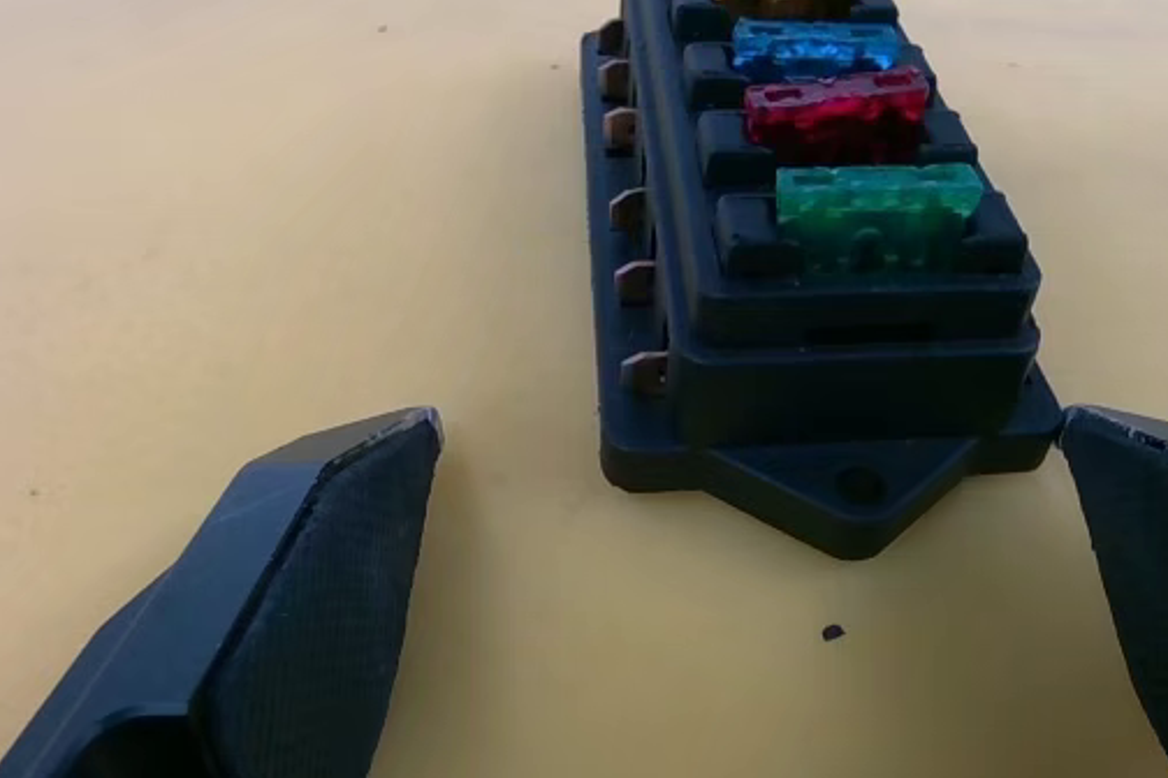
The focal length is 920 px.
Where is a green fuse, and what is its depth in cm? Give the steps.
Location: (858, 216)
Edge pixels: (779, 221), (967, 218)
Span in the image = √((967 - 779)² + (221 - 218)²) = 188 px
Actual span ≈ 2.0 cm
Distance = focal length × actual span / span in the image = 920 × 2.0 / 188 = 9.8 cm
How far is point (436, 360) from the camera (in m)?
0.12
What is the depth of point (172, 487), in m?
0.11
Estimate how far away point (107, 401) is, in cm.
11.4
